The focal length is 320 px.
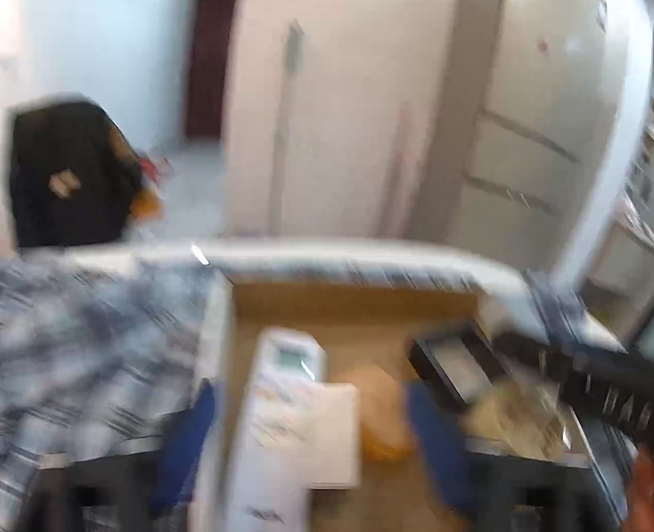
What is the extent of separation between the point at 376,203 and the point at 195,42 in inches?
135.95

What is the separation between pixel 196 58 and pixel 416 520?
173.62 inches

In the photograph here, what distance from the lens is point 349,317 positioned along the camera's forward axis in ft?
0.820

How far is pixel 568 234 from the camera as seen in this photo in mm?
1194

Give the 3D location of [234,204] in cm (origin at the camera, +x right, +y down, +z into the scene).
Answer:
(-45.9, -31.5, 151.6)

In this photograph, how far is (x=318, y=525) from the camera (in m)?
0.120

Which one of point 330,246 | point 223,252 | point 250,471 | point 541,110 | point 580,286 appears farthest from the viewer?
point 580,286

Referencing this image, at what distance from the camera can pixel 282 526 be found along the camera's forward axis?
107mm

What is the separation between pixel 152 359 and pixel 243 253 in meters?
0.158

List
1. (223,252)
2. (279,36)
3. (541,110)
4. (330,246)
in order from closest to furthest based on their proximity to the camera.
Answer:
(223,252)
(330,246)
(541,110)
(279,36)

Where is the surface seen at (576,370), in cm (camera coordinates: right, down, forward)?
(11.6, 4.4, 10.5)

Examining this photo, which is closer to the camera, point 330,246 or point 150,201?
point 330,246

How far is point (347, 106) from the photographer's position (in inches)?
51.39

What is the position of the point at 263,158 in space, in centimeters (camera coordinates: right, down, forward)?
(-29.4, -51.3, 140.7)

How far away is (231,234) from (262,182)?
0.331 m

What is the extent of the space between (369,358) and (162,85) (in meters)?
3.835

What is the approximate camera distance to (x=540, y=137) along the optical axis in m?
0.903

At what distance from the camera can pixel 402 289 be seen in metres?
0.244

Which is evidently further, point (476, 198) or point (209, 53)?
point (209, 53)

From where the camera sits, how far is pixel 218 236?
70.97 inches

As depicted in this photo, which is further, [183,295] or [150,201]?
[150,201]

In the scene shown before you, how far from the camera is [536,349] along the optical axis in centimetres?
13.1
